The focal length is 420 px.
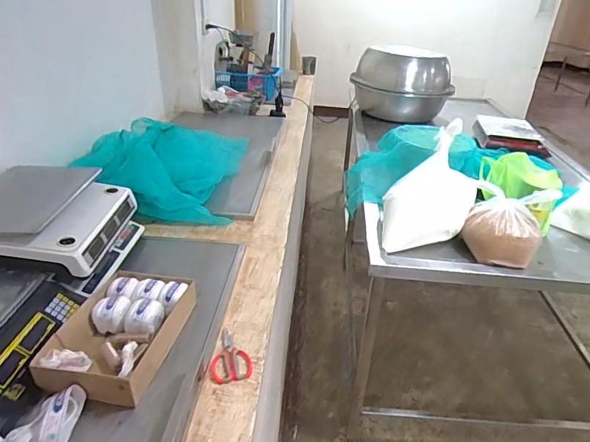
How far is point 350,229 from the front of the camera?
7.607 feet

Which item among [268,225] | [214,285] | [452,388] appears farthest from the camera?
[452,388]

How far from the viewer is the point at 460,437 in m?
1.511

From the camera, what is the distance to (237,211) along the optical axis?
4.697ft

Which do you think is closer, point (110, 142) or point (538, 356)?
point (110, 142)

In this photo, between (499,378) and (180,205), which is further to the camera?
(499,378)

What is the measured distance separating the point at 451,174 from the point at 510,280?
341 millimetres

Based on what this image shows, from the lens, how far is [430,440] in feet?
4.931

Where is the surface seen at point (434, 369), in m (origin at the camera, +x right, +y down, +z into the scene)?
(0.627, 0.667, 1.826)

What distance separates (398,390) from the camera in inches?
68.28

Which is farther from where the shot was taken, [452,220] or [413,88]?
[413,88]

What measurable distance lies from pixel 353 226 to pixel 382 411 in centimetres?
106.0

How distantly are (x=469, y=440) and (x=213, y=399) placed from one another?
117.1cm

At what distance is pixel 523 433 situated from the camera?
1.501 metres

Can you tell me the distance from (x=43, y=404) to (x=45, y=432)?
0.258ft

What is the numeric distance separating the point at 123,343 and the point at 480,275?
0.901 m

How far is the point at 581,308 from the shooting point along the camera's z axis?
220.0 centimetres

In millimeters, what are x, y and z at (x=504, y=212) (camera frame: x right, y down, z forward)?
(584, -24, 1121)

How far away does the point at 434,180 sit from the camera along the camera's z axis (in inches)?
46.95

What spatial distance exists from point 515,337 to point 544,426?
0.537m

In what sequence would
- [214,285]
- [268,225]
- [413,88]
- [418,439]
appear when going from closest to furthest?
[214,285], [268,225], [418,439], [413,88]

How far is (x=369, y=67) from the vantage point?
2331 millimetres

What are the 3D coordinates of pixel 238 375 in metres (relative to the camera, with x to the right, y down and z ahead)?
(-0.111, 0.307, 0.840)
